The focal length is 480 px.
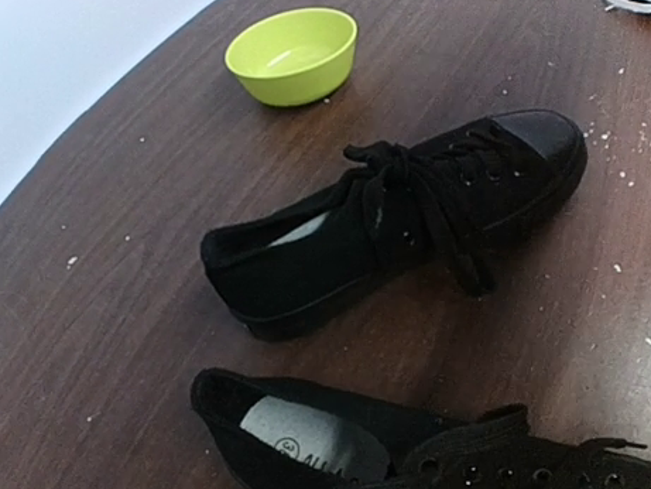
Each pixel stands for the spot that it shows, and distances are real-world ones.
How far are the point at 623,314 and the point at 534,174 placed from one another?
0.097 meters

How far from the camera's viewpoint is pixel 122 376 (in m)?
0.281

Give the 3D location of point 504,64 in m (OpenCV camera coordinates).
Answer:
(0.159, -0.164, 0.387)

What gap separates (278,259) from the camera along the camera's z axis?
0.233 metres

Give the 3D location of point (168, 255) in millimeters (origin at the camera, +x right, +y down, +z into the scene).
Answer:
(-113, 7, 332)

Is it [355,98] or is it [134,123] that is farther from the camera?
[134,123]

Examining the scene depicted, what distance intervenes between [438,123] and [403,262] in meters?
0.150

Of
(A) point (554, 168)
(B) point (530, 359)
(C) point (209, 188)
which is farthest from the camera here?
(C) point (209, 188)

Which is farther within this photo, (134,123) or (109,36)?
(109,36)

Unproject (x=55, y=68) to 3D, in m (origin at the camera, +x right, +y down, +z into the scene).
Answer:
(-0.309, -0.206, 0.464)

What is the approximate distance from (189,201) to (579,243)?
0.924ft

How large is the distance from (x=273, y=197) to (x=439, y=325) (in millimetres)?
154

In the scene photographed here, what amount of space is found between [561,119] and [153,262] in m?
0.302

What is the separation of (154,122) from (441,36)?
29.3cm

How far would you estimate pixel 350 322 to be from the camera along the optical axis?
0.890ft

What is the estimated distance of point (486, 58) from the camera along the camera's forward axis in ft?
1.302

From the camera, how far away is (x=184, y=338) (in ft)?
0.945

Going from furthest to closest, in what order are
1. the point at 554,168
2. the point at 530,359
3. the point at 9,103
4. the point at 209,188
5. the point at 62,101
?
the point at 62,101 > the point at 9,103 > the point at 209,188 > the point at 554,168 > the point at 530,359

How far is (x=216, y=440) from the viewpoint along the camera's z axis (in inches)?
7.56

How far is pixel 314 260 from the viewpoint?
23.5cm

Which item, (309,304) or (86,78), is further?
(86,78)

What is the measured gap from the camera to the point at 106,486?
238 millimetres

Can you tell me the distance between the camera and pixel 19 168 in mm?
460
